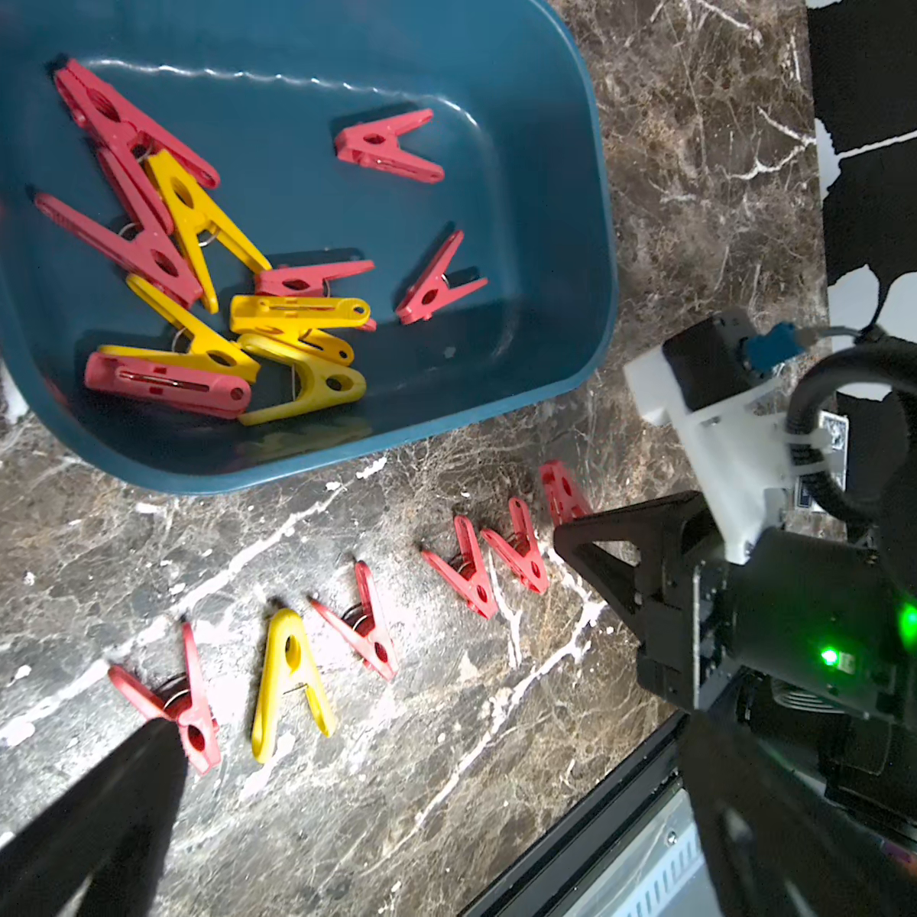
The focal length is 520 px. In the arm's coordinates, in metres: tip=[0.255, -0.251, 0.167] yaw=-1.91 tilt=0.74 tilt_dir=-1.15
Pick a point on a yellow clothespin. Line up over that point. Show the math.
Yellow clothespin: at (290, 670)
Where the gripper would land: (232, 574)
Offset right in the image ≈ 0.021 m
Offset up in the image ≈ -0.039 m
Image right, in the arm's axes = (cos(yaw), sin(yaw)) = (cos(-1.91), sin(-1.91)) = (-0.333, -0.943)
Image up, in the arm's axes = (-sin(yaw), cos(yaw)) = (0.943, -0.333)
Move = offset right × image right + offset up × image up = 0.021 × (-0.333, -0.943) + (-0.039) × (0.943, -0.333) = (-0.044, -0.007) m
Goal = tip + move = (0.255, -0.251) + (-0.044, -0.007) = (0.211, -0.258) m
Distance to move = √((-0.044)² + (-0.007)²) = 0.045 m
Lined up already (within 0.02 m)? 0.045 ≥ 0.02, so no
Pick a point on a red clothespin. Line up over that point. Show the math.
Red clothespin: at (366, 144)
Where the gripper would land: (232, 574)
Offset right in the image ≈ 0.052 m
Offset up in the image ≈ 0.182 m
Image right, in the arm's axes = (cos(yaw), sin(yaw)) = (cos(-1.91), sin(-1.91)) = (-0.333, -0.943)
Image up, in the arm's axes = (-sin(yaw), cos(yaw)) = (0.943, -0.333)
Move = offset right × image right + offset up × image up = 0.052 × (-0.333, -0.943) + 0.182 × (0.943, -0.333) = (0.154, -0.110) m
Goal = tip + move = (0.255, -0.251) + (0.154, -0.110) = (0.409, -0.361) m
Distance to move = √(0.154² + (-0.110)²) = 0.189 m
Lined up already (within 0.02 m)? 0.189 ≥ 0.02, so no
